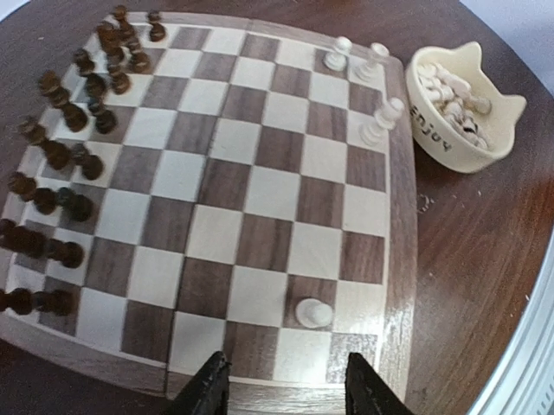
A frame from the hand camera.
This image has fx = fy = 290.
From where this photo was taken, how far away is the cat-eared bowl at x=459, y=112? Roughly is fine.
23 cm
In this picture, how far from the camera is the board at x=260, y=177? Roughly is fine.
17 cm
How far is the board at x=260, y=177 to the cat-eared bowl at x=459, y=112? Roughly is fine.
20 cm
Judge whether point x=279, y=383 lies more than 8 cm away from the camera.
yes
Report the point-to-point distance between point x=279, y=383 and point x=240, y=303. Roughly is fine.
5 cm
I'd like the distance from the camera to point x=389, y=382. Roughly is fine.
15 cm
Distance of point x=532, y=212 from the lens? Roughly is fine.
25 cm
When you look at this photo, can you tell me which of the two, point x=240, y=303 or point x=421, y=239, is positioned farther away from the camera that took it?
point x=421, y=239
